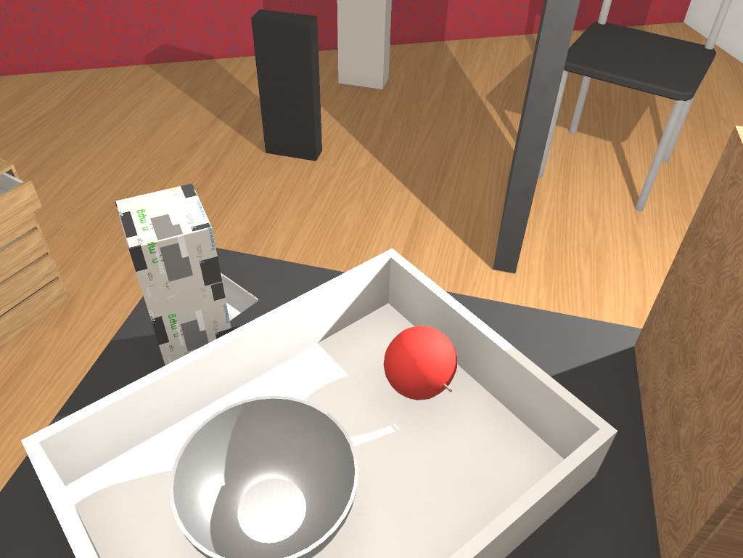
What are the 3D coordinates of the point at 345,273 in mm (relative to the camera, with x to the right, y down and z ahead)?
(-27, -6, 687)

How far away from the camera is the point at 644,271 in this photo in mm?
2079

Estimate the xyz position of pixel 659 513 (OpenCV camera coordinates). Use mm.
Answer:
(253, 205, 565)

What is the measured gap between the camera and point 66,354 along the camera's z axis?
1783 mm

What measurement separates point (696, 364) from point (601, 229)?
1.794m

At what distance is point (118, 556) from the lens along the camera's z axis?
536mm

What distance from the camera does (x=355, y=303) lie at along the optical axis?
0.714 metres

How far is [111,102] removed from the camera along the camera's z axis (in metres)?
2.804

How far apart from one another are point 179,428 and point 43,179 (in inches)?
82.38

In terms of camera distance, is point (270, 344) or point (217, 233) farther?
point (217, 233)

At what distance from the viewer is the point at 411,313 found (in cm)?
72.5

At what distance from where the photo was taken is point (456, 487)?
1.929 feet

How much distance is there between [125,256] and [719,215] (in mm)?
1886

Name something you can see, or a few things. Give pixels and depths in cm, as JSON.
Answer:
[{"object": "bowl", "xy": [264, 480], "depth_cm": 58.4}]

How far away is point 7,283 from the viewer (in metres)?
1.724

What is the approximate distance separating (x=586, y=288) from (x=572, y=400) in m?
1.527

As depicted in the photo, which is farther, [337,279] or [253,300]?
[253,300]

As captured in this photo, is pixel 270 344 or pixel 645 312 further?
pixel 645 312
